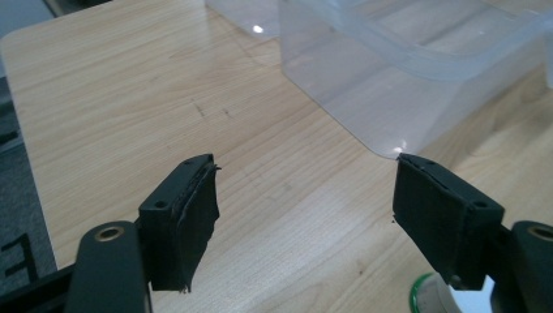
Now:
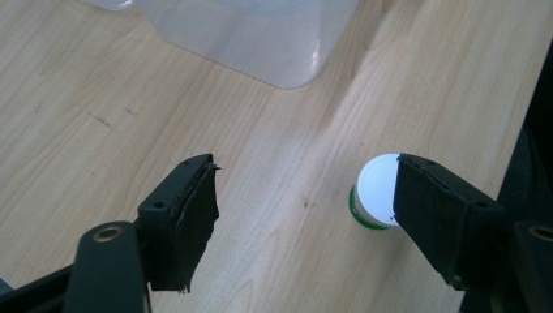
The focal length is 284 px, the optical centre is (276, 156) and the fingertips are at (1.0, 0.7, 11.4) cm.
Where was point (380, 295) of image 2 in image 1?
out of view
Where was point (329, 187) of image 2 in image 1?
[393, 265]
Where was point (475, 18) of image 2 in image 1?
out of view
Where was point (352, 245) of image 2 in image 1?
out of view
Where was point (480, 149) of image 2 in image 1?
out of view
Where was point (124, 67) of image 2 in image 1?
[239, 78]
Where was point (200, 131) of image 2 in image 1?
[282, 155]
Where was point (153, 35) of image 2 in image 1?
[275, 66]
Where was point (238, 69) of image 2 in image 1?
[338, 120]
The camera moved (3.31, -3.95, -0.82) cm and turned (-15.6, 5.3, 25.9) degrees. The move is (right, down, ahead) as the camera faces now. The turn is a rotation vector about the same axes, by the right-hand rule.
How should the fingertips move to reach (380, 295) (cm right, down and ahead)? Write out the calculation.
Match in image 1: out of view, so can't triangulate
Depth by eye ~ 18.8 cm
Right of the camera = (x - centre x) * depth / focal length = (380 - 276) * 18.8 / 284 = 6.9 cm
Down from the camera = (y - centre y) * depth / focal length = (295 - 156) * 18.8 / 284 = 9.2 cm
From the fingertips = (right, down, depth) - fingertips = (6.9, 9.2, 18.8) - (1.0, 0.7, 11.4) = (5.9, 8.5, 7.4) cm
Between the fingers? no
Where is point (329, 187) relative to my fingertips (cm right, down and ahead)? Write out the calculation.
Match in image 1: (393, 265)
Lens distortion: small
Corrected for the turn = (393, 265) rotated by (15.6, -5.3, -25.9) degrees = (376, 132)
Parallax in y = 132 - 187 = -55 px
Pixels from centre = 132 - 156 = -24 px
Depth = (focal length * move down - pixels from centre * move ahead) / parallax = (284 * (-3.95) - (-24) * (-0.82)) / (-55) = (-1121.8 - 19.68) / (-55) = -1141.48 / (-55) = 20.8 cm
Right of the camera = (x - centre x) * depth / focal length = (329 - 276) * 20.8 / 284 = 3.9 cm
Down from the camera = (y - centre y) * depth / focal length = (187 - 156) * 20.8 / 284 = 2.3 cm
From the fingertips = (right, down, depth) - fingertips = (3.9, 2.3, 20.8) - (1.0, 0.7, 11.4) = (2.9, 1.6, 9.4) cm
Between the fingers? no
